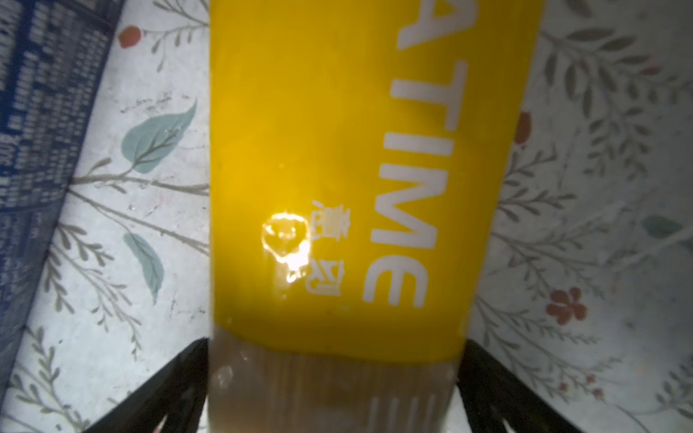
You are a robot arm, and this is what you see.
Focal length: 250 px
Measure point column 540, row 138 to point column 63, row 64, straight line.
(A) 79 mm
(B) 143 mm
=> B
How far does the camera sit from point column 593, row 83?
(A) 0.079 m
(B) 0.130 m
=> A
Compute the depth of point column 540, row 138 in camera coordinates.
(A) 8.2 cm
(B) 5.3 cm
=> A
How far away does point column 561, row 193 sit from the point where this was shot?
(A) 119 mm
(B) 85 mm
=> B
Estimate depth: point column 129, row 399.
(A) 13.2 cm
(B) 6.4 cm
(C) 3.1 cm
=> B
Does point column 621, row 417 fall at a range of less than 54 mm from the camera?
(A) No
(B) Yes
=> A
